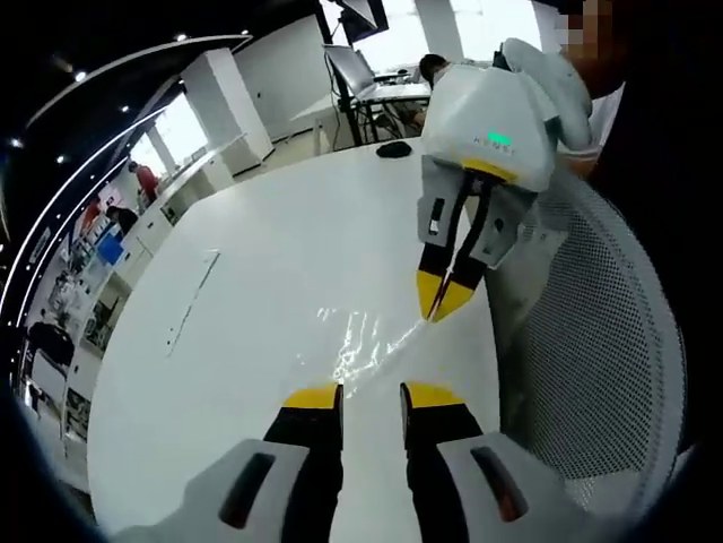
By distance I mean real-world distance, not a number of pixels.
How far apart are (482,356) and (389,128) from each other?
2154 mm

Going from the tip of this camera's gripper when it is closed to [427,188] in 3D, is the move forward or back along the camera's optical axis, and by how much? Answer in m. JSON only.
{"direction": "forward", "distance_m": 0.042}

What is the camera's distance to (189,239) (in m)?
0.683

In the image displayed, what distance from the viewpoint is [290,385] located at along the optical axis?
0.276 metres

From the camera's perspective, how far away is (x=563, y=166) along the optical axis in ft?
0.611

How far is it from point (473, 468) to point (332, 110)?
7.104ft

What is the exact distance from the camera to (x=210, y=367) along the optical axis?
0.320 meters

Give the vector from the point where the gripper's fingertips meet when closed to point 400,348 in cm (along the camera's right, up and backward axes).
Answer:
(4.0, -3.9, -15.1)

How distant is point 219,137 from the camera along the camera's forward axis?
2.642 m

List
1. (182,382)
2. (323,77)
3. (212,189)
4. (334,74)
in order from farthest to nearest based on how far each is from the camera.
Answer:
(323,77) → (212,189) → (334,74) → (182,382)

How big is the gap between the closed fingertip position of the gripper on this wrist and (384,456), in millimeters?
159

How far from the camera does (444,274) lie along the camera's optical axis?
0.191 m

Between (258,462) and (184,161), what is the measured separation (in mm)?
4914

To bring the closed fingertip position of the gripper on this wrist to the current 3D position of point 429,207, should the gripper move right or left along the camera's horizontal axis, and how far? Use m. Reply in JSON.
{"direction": "right", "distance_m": 0.049}

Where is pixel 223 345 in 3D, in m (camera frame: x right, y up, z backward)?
(-0.248, -0.123, -0.344)

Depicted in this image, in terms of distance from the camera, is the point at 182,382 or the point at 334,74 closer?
the point at 182,382

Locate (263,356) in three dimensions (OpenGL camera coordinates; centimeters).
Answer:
(-15.3, -12.1, -31.3)

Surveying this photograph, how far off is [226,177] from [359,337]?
2.737 meters

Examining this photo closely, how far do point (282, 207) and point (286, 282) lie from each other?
27.0cm

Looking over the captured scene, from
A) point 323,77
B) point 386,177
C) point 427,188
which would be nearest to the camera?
point 427,188

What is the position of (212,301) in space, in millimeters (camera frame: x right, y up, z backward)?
(-323, -58, -422)

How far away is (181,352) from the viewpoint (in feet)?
1.170

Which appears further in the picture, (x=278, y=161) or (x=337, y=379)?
(x=278, y=161)

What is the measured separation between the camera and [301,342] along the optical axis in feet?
1.033

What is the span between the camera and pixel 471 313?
27.8 cm

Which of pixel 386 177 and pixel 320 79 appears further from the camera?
pixel 320 79

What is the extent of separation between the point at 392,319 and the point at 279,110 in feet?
14.339
